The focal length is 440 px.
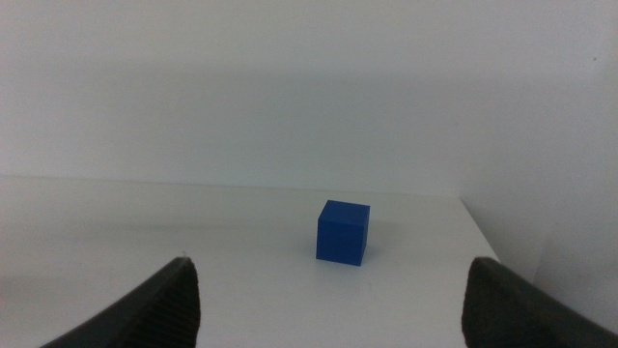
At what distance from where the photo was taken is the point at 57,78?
616mm

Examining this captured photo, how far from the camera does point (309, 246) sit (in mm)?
513

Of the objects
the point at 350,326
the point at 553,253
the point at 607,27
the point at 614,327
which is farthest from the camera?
the point at 553,253

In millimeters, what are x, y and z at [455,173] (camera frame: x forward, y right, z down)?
(641, 224, -4)

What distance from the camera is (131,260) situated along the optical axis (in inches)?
18.72

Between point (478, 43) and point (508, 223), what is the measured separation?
27.7cm

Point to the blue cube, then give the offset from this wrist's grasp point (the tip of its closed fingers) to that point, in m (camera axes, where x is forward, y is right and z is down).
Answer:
[344, 232], offset (0.342, 0.037, 0.027)

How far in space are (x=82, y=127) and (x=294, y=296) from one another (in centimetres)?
42.6

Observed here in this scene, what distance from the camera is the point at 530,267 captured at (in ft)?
2.281

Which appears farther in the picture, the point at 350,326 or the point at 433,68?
the point at 433,68

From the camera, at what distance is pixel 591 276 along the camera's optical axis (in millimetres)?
558

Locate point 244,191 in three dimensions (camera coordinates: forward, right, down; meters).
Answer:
(0.648, -0.086, 0.023)

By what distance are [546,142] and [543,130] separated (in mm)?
20

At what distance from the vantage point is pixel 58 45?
1.962 ft

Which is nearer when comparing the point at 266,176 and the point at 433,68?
the point at 433,68

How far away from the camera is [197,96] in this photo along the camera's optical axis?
24.23 inches

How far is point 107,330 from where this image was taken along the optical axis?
3.13 inches

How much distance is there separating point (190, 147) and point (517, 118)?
1.526ft
